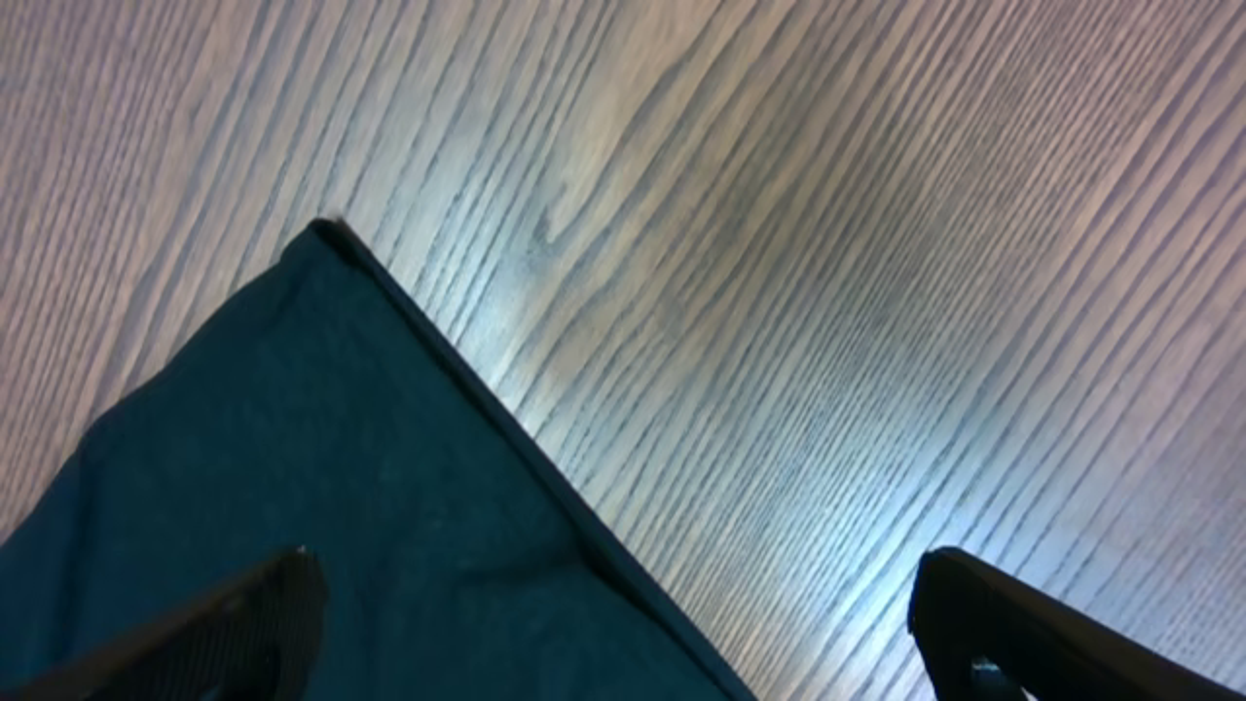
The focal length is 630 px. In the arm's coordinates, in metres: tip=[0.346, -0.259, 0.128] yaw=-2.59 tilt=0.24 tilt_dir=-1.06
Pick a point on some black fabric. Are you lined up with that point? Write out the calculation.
Black fabric: at (318, 435)
Spot straight below the gripper: (615, 373)
Gap right in the image ≈ -0.109 m
Gap up in the image ≈ -0.025 m
Image right, in the arm's axes = (cos(yaw), sin(yaw)) = (cos(-2.59), sin(-2.59)) = (-0.852, -0.524)
Image up, in the arm's axes = (-sin(yaw), cos(yaw)) = (0.524, -0.852)
Move = gap right · image right + gap up · image up = -0.109 · (-0.852, -0.524) + (-0.025) · (0.524, -0.852) = (0.080, 0.078) m
New position = tip + move = (0.346, -0.259) + (0.080, 0.078) = (0.426, -0.181) m
Distance to move = √(0.080² + 0.078²) = 0.112 m
Lined up (within 0.02 m)? 0.112 ≥ 0.02, so no
